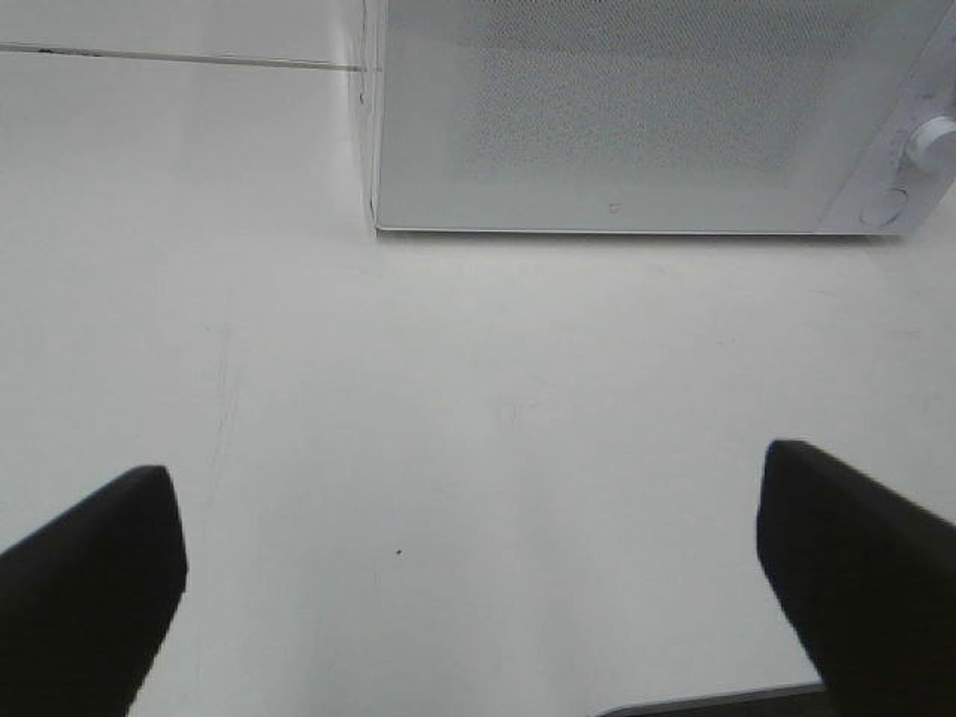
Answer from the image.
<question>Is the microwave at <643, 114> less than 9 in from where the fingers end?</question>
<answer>No</answer>
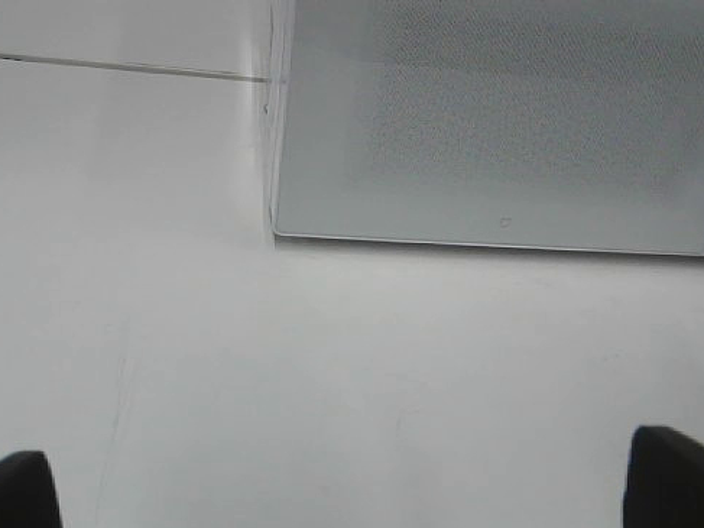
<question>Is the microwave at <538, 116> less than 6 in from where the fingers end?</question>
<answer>No</answer>
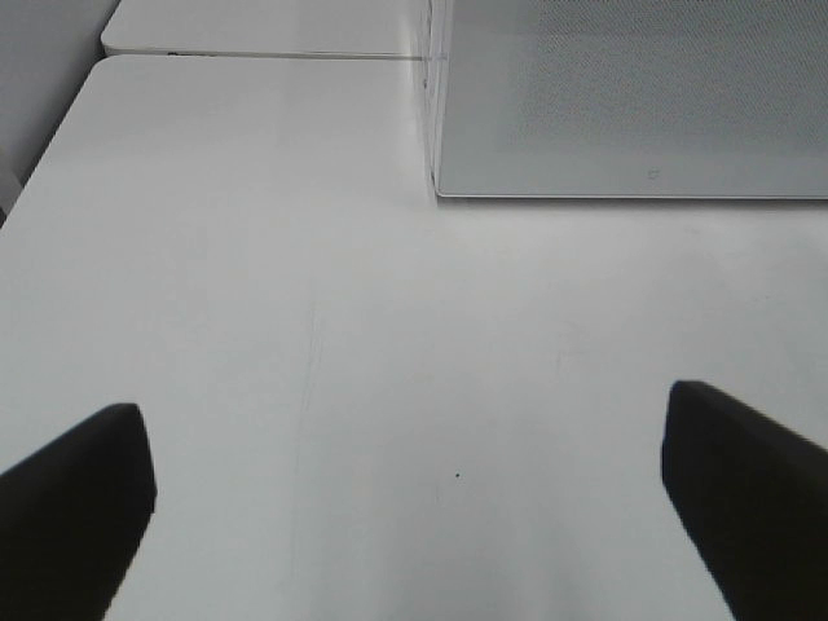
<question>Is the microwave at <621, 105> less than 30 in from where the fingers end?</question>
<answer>Yes</answer>
